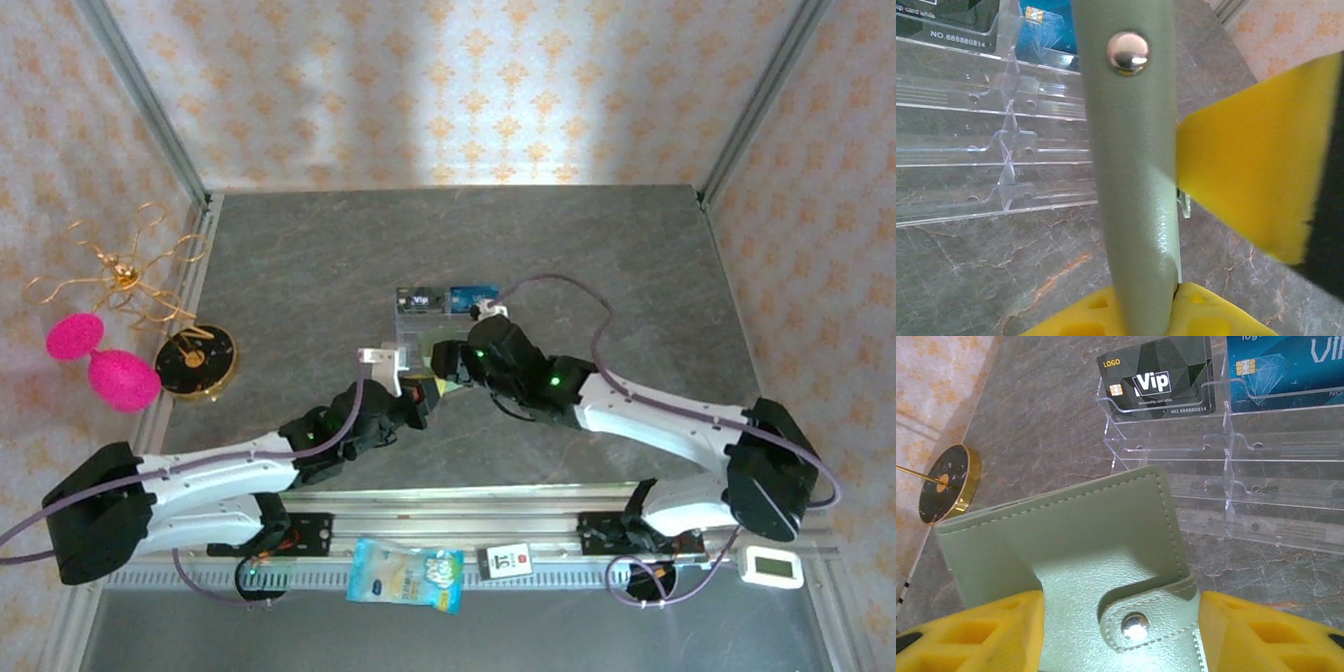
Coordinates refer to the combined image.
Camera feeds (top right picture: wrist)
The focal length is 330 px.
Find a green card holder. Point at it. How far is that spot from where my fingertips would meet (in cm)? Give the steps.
Where the fingertips would meet: at (1153, 304), depth ≈ 9.4 cm
Green card holder: at (1132, 148), depth ≈ 5.5 cm
Ahead = object depth − fingertip depth = 5.5 − 9.4 = -3.9 cm
Right of the fingertips ≈ -0.4 cm
Down from the fingertips ≈ -4.0 cm
Total distance = √(ahead² + right² + down²) = √((-3.9)² + (-0.4)² + (-4.0)²) = 5.6 cm
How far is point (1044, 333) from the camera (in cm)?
6.7
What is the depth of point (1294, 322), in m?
0.358
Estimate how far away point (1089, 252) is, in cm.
25.0
